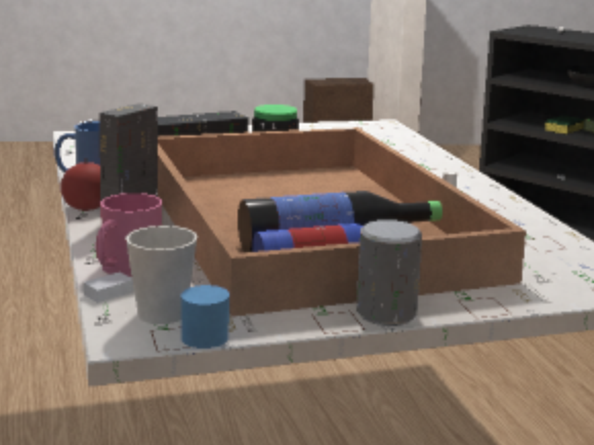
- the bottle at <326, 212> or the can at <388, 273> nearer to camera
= can
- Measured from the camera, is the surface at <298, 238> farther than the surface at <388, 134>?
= no
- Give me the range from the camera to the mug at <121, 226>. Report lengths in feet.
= 4.1
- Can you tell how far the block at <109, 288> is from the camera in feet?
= 4.0
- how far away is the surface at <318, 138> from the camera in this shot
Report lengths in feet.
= 5.8
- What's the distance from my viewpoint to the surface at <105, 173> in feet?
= 4.7
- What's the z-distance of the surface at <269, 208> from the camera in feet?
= 4.4
